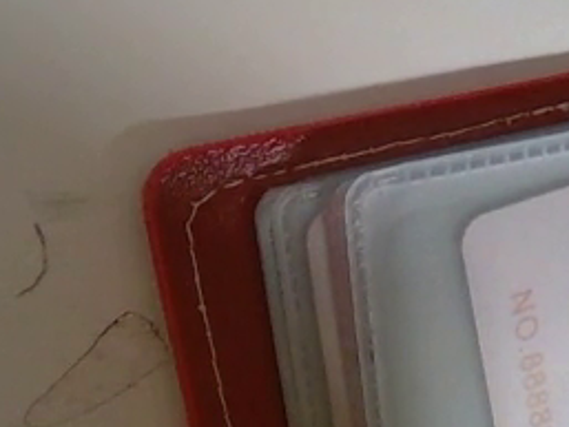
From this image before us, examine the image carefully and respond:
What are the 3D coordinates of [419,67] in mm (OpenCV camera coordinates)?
(14, -15, 91)

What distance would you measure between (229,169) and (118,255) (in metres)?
0.01

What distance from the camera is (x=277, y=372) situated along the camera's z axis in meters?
0.09

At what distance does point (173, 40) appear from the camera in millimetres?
84

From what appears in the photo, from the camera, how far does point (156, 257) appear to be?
86mm

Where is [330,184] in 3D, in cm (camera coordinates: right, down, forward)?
(0.5, -0.3, 8.5)

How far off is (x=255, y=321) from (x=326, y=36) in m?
0.03

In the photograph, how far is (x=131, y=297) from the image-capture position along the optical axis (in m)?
0.09

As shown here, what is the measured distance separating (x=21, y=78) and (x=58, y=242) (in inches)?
0.61

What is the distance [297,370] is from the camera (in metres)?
0.09

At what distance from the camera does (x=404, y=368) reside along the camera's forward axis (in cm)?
8.7

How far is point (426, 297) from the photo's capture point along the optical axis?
3.38 inches

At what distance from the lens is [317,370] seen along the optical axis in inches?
3.46

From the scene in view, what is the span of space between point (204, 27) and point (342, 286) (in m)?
0.03

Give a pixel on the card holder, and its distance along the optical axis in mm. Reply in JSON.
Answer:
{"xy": [193, 335], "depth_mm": 86}
